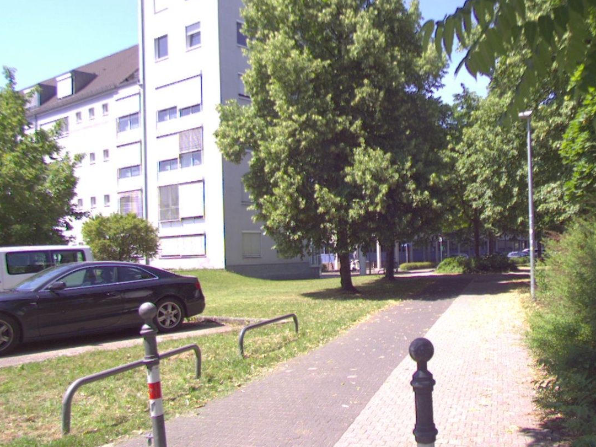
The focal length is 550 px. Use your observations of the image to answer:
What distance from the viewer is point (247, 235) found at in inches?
1312

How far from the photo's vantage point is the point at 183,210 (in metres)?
34.3

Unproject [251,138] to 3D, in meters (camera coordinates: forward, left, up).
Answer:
(17.65, 1.42, 2.58)

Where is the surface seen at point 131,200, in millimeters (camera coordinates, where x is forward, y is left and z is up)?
(38073, 10815, 1418)

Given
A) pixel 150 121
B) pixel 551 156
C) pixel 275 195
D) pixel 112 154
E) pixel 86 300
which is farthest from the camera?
pixel 112 154

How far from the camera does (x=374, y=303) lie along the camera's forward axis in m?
15.1

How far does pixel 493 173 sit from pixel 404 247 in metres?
5.22

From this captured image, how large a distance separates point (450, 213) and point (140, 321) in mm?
9717

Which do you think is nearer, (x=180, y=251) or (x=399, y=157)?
(x=399, y=157)

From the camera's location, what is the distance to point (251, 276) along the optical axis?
33137 millimetres

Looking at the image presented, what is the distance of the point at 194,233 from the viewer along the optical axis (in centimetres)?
3341

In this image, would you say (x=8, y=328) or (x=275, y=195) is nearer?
(x=8, y=328)

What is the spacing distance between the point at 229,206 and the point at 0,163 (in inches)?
499

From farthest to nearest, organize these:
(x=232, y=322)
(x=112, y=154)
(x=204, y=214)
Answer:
(x=112, y=154) → (x=204, y=214) → (x=232, y=322)

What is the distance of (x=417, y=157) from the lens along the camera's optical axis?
1706cm

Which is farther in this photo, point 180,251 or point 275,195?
point 180,251

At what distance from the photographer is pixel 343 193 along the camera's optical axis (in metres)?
16.0

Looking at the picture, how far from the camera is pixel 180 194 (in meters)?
34.5

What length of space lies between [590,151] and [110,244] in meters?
27.9

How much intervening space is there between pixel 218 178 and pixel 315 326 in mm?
23135

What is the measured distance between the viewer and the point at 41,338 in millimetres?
9117

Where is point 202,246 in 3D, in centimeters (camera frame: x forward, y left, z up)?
(3313, 551, -129)

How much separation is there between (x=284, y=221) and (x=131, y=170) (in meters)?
26.2
